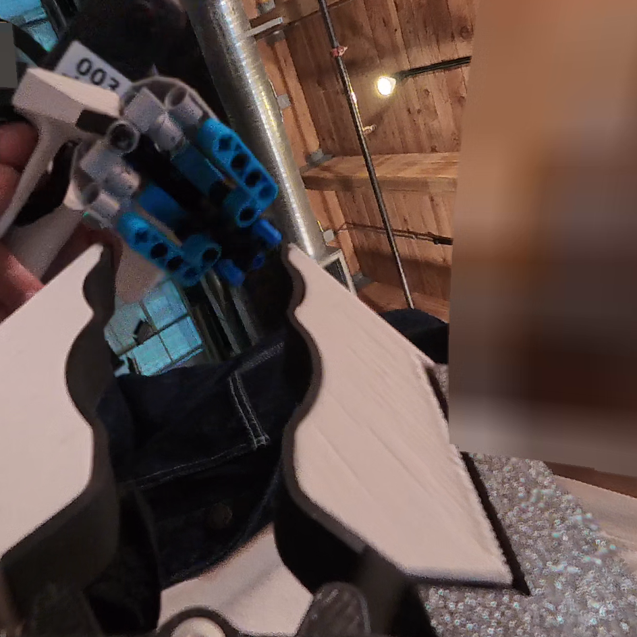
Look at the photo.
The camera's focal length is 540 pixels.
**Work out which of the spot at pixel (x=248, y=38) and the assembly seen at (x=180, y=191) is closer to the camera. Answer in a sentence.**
The assembly seen at (x=180, y=191) is nearer the lens.

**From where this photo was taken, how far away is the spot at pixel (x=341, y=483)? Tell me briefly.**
Roughly 7.6 cm.

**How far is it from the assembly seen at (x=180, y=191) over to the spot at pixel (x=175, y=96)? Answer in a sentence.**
They're about 2.5 cm apart.

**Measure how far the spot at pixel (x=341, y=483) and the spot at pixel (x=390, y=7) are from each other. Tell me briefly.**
roughly 393.9 cm

